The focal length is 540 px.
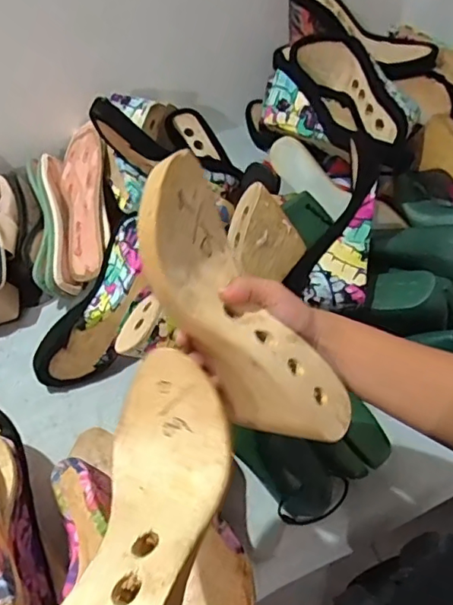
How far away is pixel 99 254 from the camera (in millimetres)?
728

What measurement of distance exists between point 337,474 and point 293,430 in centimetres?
17.1

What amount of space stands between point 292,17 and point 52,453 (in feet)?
2.33

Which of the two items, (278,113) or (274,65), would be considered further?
(274,65)

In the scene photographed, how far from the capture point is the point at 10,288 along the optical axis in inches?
29.08

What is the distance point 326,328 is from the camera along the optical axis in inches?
17.13

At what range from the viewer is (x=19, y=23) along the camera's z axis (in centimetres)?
76.4

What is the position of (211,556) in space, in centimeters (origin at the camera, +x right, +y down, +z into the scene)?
(-1.2, 21.4, 43.7)

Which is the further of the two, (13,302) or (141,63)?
(141,63)

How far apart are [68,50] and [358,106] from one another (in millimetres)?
425

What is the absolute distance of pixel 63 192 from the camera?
77.6cm

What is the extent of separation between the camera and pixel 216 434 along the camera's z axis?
355 mm

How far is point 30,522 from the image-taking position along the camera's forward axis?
503 mm

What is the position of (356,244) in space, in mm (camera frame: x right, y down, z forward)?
(145, -62, 608)

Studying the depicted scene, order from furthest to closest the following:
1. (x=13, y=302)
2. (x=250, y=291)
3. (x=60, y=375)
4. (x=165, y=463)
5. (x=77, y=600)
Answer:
(x=13, y=302) > (x=60, y=375) > (x=250, y=291) > (x=165, y=463) > (x=77, y=600)

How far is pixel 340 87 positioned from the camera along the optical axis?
823 millimetres

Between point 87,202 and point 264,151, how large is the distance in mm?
333

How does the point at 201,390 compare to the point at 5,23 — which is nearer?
the point at 201,390

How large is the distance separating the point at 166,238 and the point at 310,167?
42.9 cm

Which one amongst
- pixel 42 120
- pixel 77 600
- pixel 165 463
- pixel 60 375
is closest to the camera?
pixel 77 600

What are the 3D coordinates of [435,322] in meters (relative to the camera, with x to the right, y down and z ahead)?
(0.227, 0.024, 0.583)

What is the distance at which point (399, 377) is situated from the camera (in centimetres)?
41.7

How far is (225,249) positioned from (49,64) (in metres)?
0.54
